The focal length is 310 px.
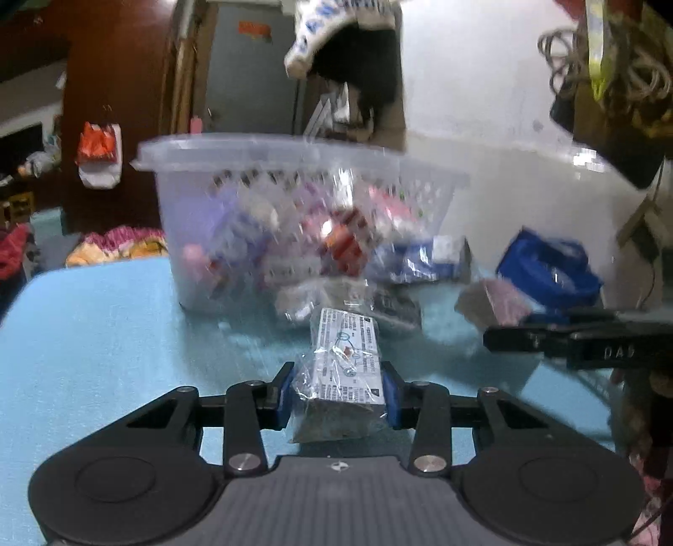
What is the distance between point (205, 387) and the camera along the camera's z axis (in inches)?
6.53

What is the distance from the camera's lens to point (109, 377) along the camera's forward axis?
6.04 inches

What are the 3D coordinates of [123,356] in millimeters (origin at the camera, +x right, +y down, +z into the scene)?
(-142, 39, 171)

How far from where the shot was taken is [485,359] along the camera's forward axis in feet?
0.754

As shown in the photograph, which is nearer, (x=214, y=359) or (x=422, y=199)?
(x=214, y=359)

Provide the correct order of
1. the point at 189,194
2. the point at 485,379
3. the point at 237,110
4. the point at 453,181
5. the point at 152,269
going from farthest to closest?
1. the point at 237,110
2. the point at 152,269
3. the point at 453,181
4. the point at 485,379
5. the point at 189,194

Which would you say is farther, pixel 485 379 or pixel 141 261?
pixel 141 261

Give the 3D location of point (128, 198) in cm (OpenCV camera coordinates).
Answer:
(-145.2, -69.4, 176.5)

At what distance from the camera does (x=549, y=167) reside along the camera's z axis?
0.610m

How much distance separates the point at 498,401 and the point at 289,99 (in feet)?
9.051

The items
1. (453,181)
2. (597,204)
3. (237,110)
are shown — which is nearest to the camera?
(453,181)

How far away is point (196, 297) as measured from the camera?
223 millimetres

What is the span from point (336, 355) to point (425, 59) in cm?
126.9

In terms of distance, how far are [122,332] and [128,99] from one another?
222.1cm

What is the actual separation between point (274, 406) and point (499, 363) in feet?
0.651

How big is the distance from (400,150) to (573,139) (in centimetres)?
85.6

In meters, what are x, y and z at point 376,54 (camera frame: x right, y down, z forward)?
(0.163, -0.999, 0.992)

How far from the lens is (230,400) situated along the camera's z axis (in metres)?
0.091

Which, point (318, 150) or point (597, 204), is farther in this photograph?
point (597, 204)

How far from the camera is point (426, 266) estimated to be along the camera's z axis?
0.776ft

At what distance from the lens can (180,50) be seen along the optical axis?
1.637m

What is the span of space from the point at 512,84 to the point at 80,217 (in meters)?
2.530

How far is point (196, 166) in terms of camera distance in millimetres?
158
